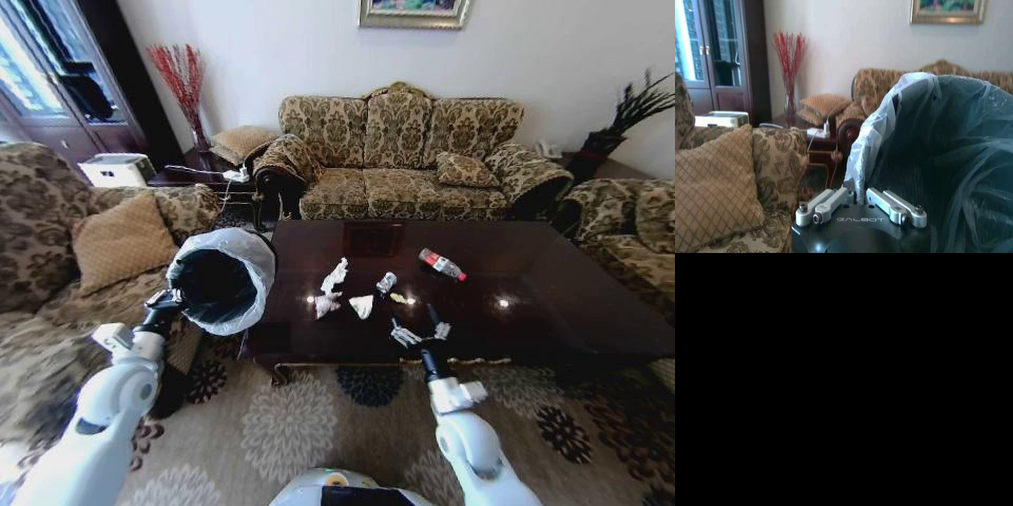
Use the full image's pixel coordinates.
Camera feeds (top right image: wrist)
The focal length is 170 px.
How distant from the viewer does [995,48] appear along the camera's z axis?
6.467 feet

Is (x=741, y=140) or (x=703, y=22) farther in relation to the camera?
(x=703, y=22)

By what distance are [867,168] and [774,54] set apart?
2.363 metres

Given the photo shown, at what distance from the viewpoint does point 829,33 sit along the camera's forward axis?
83.32 inches

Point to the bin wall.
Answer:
(949, 158)

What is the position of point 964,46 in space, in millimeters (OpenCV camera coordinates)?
(1391, -707, 2001)

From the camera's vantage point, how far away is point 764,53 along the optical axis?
2.164 meters

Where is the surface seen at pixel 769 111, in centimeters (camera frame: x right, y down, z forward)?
(-103.1, -16.2, 231.2)

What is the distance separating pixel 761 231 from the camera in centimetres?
68.3

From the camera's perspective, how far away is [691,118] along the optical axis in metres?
0.963

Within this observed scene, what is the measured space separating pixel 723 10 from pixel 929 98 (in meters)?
2.300

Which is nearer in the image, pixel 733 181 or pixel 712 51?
pixel 733 181

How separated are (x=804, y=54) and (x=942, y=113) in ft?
7.125

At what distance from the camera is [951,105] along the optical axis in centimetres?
23.4

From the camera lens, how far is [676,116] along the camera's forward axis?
88.7cm

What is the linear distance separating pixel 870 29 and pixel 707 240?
203.6cm

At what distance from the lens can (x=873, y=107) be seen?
4.725 ft

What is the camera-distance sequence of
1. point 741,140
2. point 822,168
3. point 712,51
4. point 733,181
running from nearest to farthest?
point 733,181 → point 741,140 → point 822,168 → point 712,51
